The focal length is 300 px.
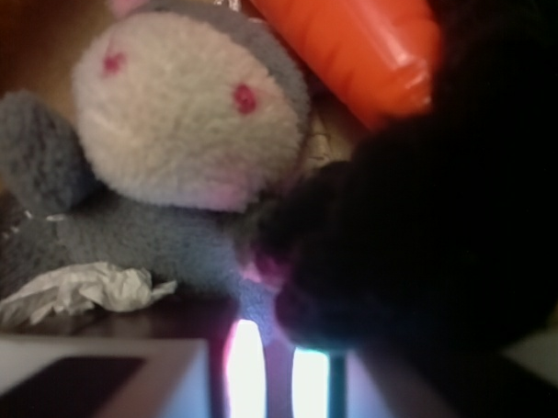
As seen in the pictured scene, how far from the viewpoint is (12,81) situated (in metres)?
0.077

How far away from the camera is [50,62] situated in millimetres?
73

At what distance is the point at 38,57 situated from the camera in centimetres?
7.4

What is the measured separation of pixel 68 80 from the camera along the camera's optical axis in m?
0.070

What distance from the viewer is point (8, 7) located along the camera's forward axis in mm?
76

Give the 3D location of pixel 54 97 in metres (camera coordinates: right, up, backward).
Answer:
(-0.057, 0.029, -0.072)

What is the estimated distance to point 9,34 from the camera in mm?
78

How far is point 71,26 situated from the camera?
2.78 inches

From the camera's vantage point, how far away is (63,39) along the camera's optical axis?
0.071 m
